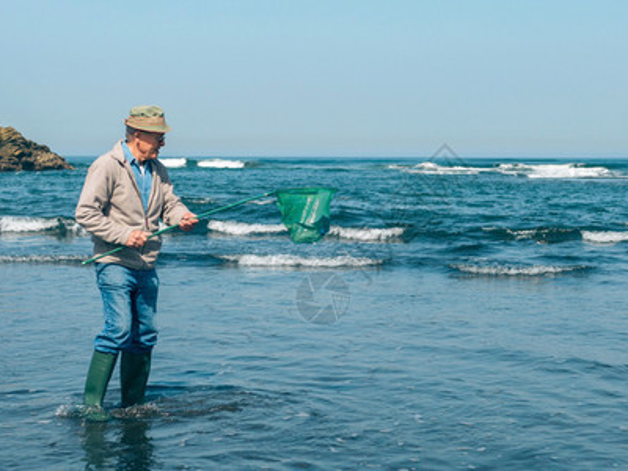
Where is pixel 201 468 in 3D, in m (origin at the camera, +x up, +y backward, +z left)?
(-1.12, -4.31, 0.54)

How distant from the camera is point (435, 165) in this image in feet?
174

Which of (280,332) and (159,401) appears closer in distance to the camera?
(159,401)

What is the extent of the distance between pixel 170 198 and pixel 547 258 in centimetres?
979

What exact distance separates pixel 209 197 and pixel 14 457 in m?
27.3

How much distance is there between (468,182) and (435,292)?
29607 mm

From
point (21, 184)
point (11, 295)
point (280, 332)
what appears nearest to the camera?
point (280, 332)

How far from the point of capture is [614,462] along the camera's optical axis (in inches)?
169

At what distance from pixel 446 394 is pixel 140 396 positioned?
1.91 m

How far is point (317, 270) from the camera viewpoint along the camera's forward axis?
42.0ft

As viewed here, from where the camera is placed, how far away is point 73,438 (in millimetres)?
4775

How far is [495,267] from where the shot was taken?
492 inches

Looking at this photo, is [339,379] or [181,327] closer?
[339,379]

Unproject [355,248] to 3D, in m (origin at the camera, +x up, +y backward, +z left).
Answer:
(-0.24, -16.18, -0.77)

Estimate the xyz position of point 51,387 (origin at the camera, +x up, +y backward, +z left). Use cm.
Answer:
(-100, -597, 172)

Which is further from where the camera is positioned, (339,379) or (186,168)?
(186,168)

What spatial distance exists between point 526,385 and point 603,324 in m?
2.57

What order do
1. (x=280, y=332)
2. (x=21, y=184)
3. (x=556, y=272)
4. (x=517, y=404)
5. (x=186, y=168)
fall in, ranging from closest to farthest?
(x=517, y=404), (x=280, y=332), (x=556, y=272), (x=21, y=184), (x=186, y=168)

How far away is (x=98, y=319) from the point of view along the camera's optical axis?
8505 mm

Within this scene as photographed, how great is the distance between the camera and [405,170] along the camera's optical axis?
2217 inches

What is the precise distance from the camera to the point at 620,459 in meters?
4.33

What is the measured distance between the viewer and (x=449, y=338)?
7.54m

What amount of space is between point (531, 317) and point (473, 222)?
11.3m
